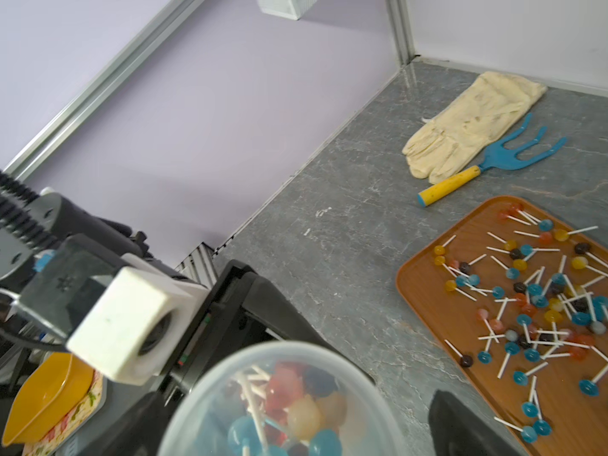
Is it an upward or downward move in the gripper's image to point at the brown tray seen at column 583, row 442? Down
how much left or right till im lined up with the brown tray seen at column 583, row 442 Right 29.1 centimetres
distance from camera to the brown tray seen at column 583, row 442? 29.0 centimetres
